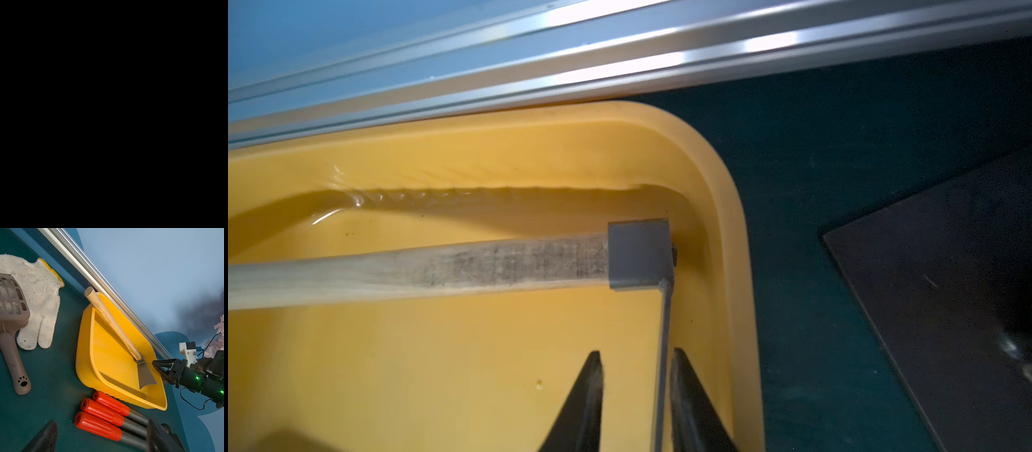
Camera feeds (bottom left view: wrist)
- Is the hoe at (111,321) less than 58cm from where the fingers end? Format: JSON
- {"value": true}
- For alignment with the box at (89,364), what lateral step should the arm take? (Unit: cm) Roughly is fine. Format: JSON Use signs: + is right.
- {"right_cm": -2}
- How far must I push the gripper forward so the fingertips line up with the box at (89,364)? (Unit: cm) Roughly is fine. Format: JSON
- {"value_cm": 12}
